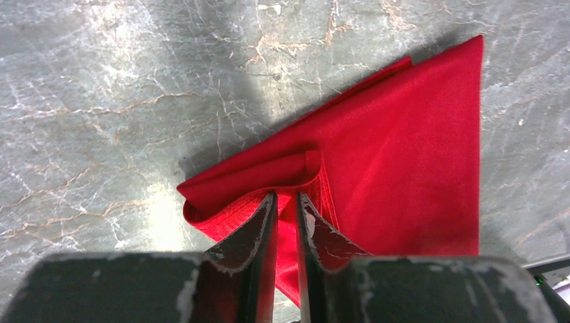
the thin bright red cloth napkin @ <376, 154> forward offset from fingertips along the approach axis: 3.4 centimeters
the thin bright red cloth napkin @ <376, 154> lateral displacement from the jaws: 5.4 centimeters right
